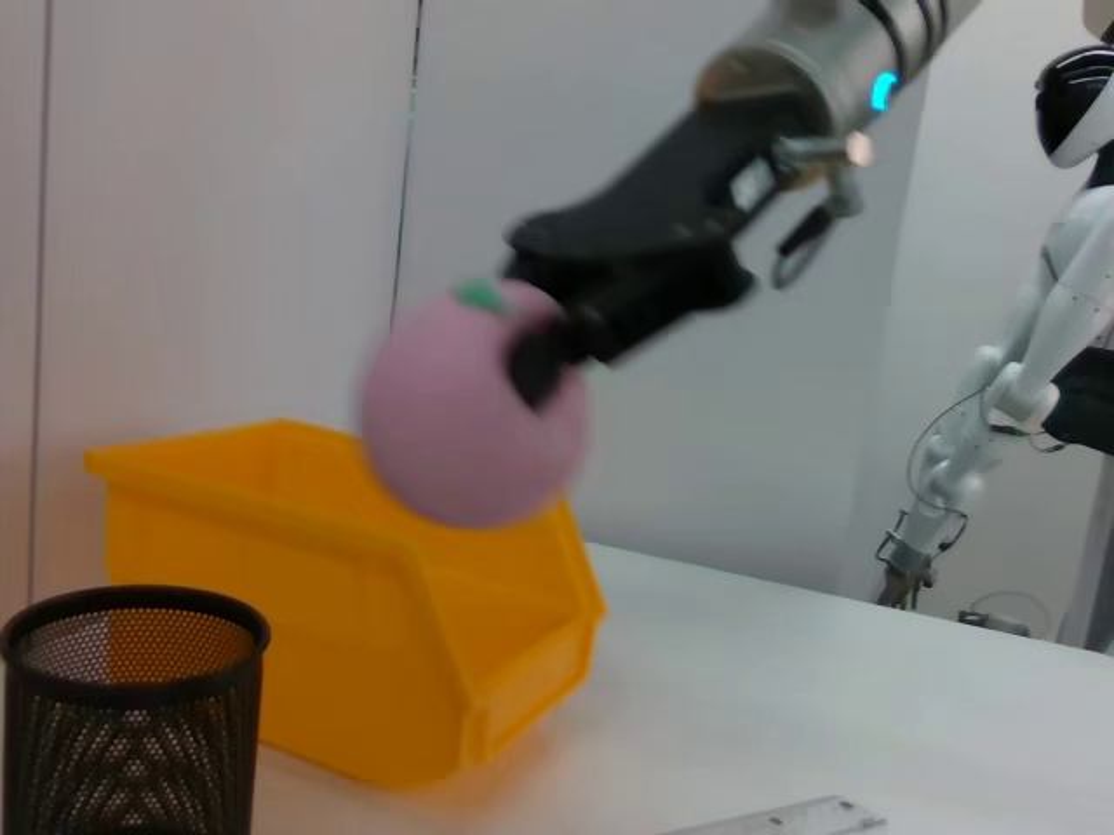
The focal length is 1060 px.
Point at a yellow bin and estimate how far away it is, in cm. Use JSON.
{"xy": [427, 639], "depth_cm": 42.8}
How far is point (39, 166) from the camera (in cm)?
50.9
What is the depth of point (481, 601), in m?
0.561
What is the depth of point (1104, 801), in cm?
54.4
